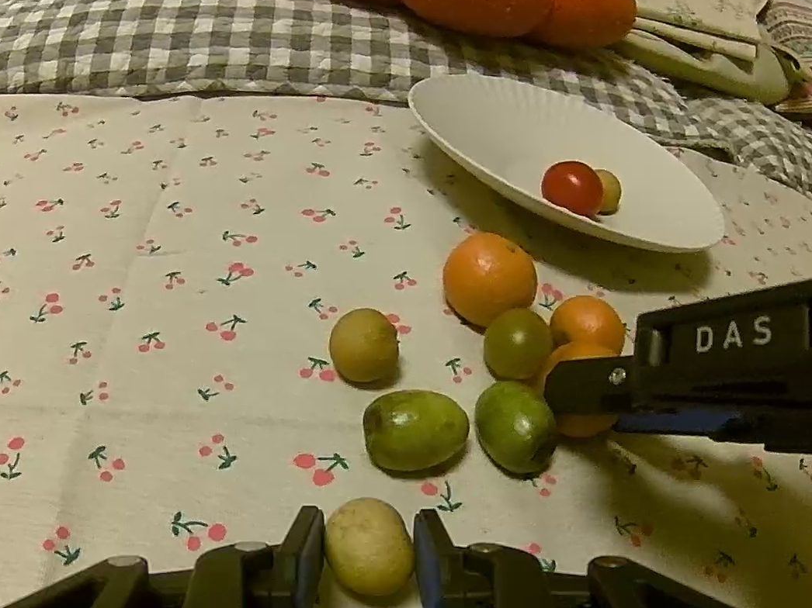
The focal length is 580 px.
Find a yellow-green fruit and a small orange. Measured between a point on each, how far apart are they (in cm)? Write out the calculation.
Yellow-green fruit: at (362, 338), depth: about 20.6 cm
Small orange: at (487, 271), depth: about 22.7 cm
Difference in the image plane: about 5.8 cm
Depth difference = 22.7 - 20.6 = 2.1 cm
Total distance = sqrt(difference in the image plane^2 + depth difference^2) = sqrt(5.8^2 + 2.1^2) = 6.2 cm
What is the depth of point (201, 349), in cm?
21.6
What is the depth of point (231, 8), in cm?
37.1
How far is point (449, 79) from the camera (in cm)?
34.7
